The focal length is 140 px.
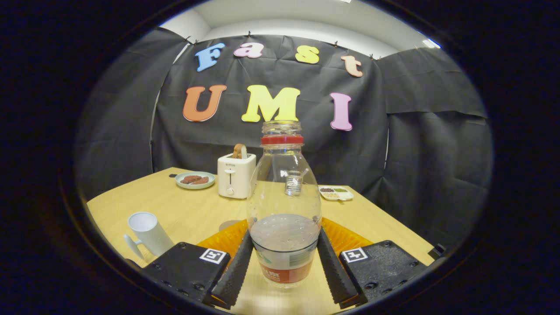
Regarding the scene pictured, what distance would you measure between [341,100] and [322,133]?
1.014ft

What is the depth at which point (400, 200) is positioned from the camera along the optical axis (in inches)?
28.24

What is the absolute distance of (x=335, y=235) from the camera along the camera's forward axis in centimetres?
9.9

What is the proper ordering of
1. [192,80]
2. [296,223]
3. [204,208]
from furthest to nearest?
1. [192,80]
2. [204,208]
3. [296,223]

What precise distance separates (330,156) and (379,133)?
0.44 m

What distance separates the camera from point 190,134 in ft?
2.55

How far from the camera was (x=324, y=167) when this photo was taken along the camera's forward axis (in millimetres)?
863

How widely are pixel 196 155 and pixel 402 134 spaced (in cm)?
140.2

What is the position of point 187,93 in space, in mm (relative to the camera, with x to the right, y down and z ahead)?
(-703, -581, 746)

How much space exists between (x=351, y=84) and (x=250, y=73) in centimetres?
72.9

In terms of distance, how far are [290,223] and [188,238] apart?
313mm

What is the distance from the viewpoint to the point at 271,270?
0.10m

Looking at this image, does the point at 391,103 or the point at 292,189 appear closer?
the point at 292,189

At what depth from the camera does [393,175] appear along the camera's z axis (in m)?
0.80

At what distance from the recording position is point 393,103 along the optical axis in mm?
759

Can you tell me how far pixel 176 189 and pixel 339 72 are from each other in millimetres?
1291

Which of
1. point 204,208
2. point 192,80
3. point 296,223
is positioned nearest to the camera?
point 296,223

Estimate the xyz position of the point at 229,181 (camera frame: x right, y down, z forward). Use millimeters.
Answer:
(-197, 78, 484)

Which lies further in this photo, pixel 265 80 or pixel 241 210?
pixel 265 80

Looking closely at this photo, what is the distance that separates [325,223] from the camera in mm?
120

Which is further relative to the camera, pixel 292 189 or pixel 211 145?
pixel 211 145

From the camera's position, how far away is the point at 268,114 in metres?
0.80

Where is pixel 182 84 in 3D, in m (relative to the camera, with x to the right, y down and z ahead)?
(-0.796, -0.704, 0.727)
